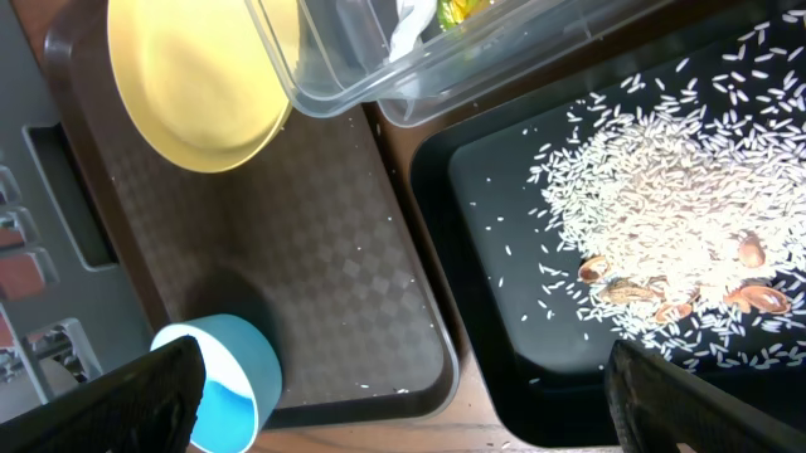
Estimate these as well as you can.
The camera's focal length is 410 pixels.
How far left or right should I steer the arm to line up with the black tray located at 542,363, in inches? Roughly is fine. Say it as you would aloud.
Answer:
four inches to the right
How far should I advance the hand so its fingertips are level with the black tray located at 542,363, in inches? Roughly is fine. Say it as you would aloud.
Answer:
five inches
